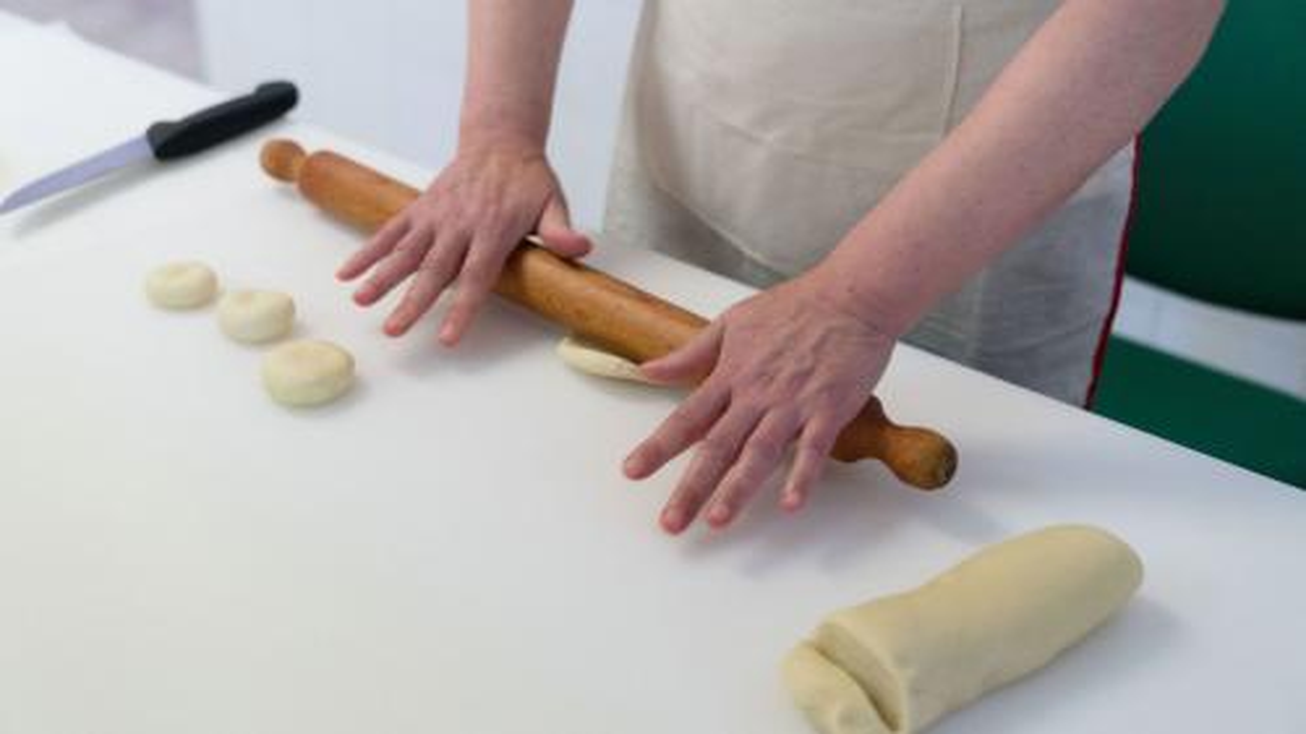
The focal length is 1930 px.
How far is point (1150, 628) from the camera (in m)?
0.912
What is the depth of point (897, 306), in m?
0.997
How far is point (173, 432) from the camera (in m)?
0.996
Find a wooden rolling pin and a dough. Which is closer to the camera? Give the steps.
Wooden rolling pin: pixel (596, 304), depth ≈ 105.6 cm
Dough: pixel (959, 630), depth ≈ 86.6 cm
Compare the depths: 86.6 < 105.6
Answer: dough
